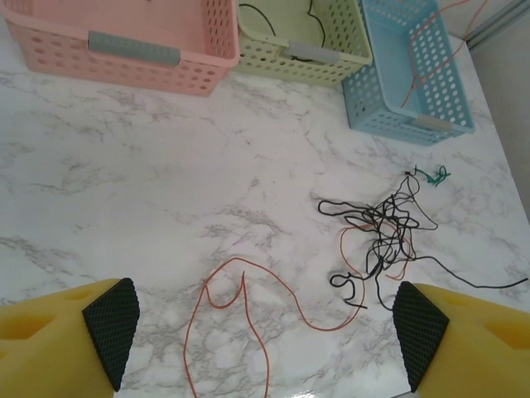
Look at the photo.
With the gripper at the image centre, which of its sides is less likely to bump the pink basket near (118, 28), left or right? right
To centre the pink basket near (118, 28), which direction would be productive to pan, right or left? left
